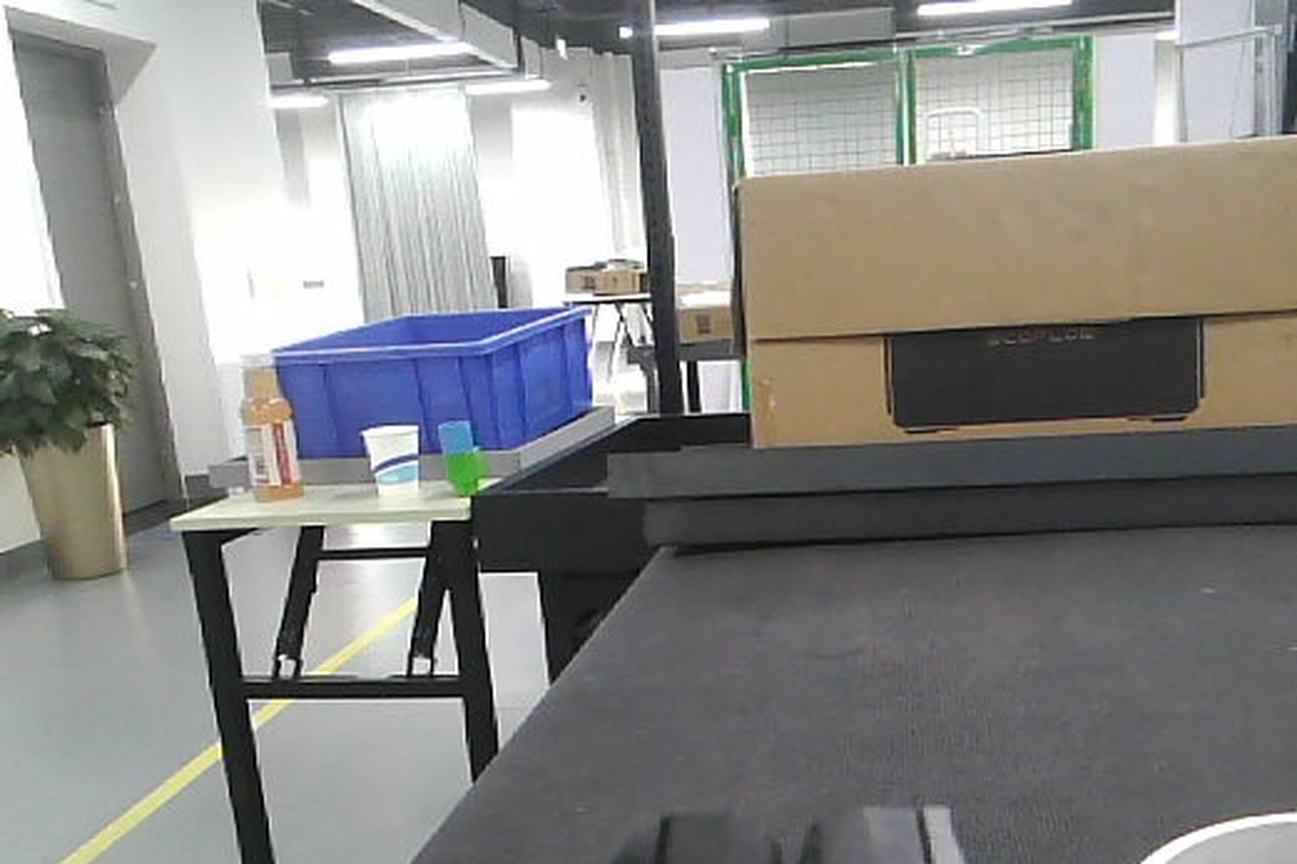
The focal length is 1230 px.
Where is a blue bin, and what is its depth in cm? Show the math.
Pixel: (506, 372)
Edges: (285, 393), (588, 373)
Span in pixels = √((588 - 285)² + (393 - 373)²) = 304 px
True span ≈ 47.1 cm
Depth = focal length × true span / span in pixels = 1230 × 47.1 / 304 = 190.6 cm
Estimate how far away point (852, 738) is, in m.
0.63
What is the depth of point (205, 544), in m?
1.74
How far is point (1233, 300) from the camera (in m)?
1.01
